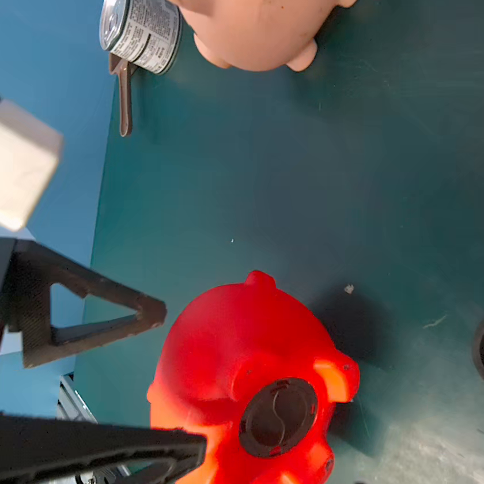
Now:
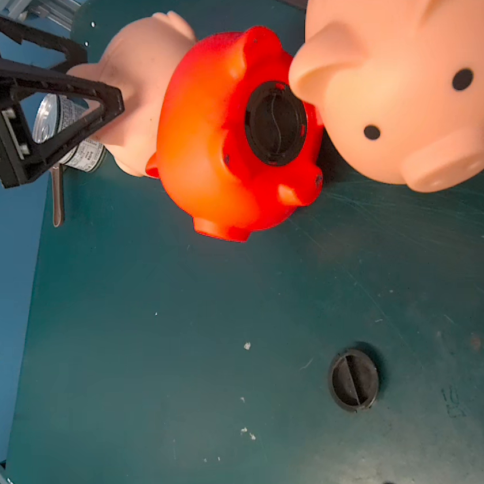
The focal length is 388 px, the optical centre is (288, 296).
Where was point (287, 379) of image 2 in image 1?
[406, 337]
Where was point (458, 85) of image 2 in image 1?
out of view
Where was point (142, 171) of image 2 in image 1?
[232, 56]
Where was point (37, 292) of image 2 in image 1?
[104, 208]
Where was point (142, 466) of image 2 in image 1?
hidden
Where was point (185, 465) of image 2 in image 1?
hidden
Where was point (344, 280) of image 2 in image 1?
out of view
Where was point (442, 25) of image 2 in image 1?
out of view
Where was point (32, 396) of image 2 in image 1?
[98, 314]
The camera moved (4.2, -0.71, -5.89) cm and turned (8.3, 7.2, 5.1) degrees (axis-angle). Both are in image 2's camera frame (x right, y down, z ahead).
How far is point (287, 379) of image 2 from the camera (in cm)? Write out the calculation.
Same point in image 1: (406, 337)
Lens distortion: small, but non-square pixels can throw off triangulation
Estimated depth ≈ 27.7 cm
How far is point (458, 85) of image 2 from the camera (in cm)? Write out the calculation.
Same point in image 1: out of view, so can't triangulate
Estimated depth ≈ 14.6 cm
